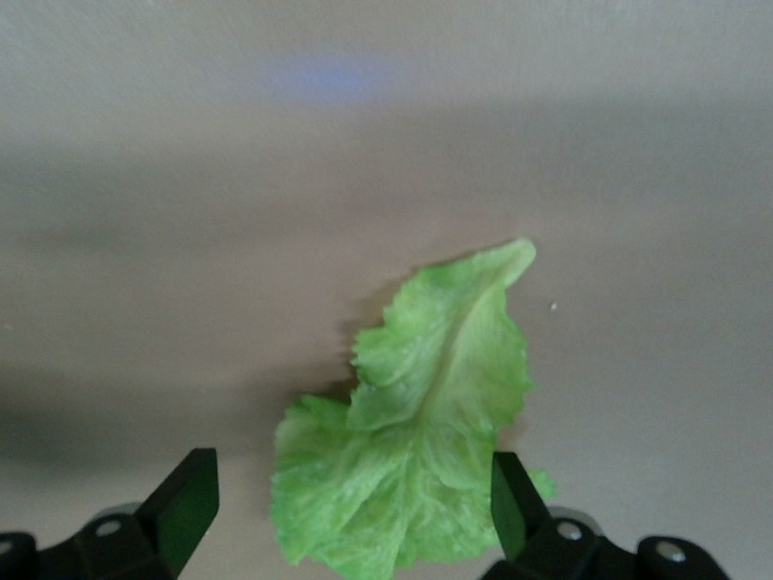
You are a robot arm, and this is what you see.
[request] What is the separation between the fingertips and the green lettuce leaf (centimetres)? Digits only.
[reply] 3
